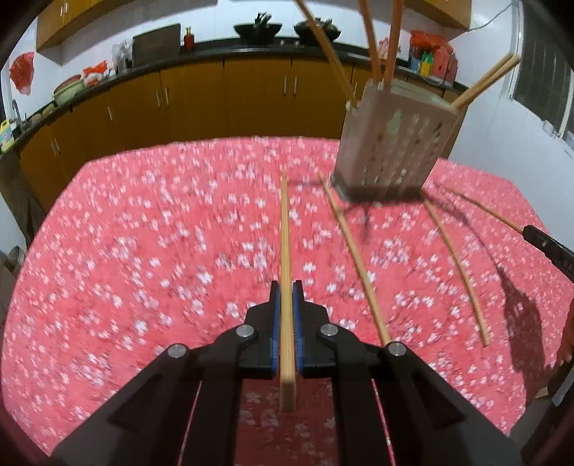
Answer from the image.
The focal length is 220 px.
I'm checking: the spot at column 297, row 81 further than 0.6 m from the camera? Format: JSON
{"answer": true}
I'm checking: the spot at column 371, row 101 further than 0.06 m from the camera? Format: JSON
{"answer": true}
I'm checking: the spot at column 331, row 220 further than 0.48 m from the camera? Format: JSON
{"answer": false}
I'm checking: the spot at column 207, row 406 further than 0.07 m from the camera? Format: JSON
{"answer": false}
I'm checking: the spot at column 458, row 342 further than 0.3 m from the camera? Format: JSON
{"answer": false}
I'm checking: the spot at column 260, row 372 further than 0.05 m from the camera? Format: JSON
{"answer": true}
